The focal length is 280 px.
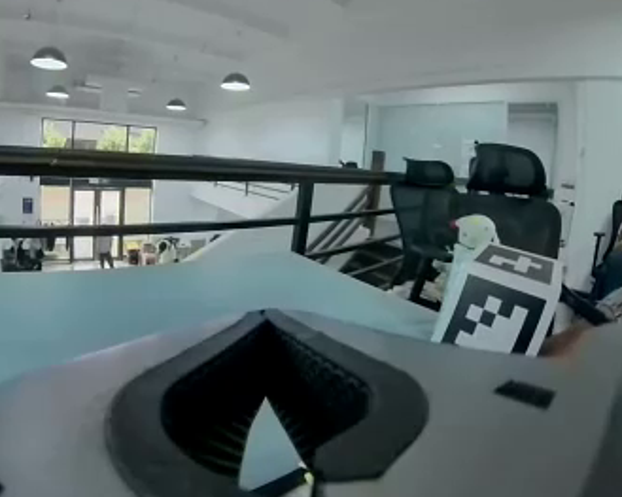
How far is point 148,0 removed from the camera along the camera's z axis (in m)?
2.897

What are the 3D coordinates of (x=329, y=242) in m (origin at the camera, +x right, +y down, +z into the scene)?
(0.267, -0.077, 4.184)

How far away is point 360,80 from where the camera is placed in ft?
14.499

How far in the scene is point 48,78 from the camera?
356.6 cm

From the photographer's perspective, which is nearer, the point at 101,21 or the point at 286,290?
the point at 286,290

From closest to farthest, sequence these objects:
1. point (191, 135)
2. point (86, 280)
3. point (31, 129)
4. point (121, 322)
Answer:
point (121, 322) < point (86, 280) < point (31, 129) < point (191, 135)

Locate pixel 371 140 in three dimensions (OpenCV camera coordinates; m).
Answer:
(1.312, -2.092, 5.693)

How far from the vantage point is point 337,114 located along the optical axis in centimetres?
489.5

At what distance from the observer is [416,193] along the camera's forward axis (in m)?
1.699

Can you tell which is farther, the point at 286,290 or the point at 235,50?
the point at 235,50

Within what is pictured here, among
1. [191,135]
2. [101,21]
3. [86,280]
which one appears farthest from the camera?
[191,135]

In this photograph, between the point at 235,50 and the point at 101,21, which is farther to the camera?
the point at 235,50

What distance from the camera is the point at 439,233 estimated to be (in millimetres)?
1646

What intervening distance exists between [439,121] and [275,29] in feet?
11.816

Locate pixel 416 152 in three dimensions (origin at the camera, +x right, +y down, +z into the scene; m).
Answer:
(2.102, -1.722, 5.451)

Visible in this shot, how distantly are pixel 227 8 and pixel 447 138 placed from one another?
15.227 ft

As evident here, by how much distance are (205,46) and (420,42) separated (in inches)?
166.18

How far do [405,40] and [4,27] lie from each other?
7.420 m

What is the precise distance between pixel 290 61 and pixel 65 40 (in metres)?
4.833

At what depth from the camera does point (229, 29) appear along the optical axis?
4.281 m

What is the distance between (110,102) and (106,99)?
0.436 feet

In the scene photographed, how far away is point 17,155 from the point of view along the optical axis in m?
0.435

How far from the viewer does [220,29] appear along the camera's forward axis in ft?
13.849
